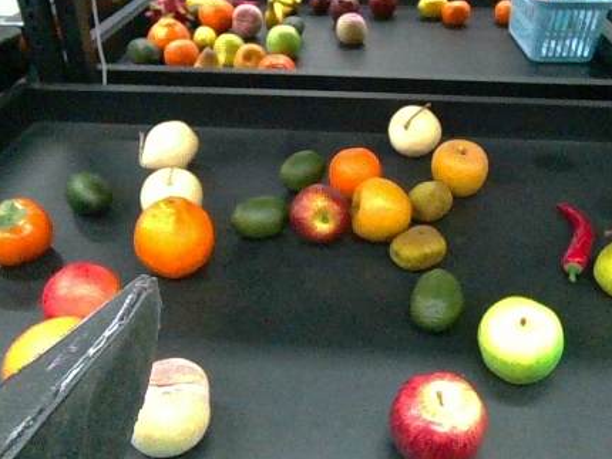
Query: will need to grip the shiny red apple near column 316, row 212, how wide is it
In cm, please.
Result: 7.6
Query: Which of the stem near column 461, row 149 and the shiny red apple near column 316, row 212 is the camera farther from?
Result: stem
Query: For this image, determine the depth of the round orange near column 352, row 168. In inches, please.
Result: 32.4
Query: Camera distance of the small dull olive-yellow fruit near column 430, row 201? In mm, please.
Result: 793
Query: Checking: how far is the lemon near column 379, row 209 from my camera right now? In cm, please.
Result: 73.4
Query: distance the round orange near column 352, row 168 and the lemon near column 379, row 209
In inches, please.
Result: 4.3
